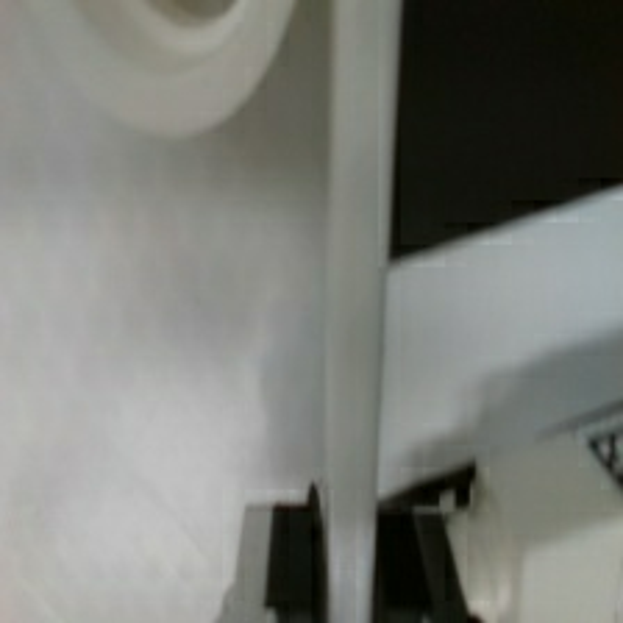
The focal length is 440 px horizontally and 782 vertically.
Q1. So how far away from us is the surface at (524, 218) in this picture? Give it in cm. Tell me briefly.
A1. Roughly 14.4 cm from the viewpoint.

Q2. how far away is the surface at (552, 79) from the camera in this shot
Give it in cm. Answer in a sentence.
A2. I'd estimate 13.5 cm.

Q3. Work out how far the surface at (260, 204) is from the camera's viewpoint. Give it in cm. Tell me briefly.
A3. About 12.0 cm.

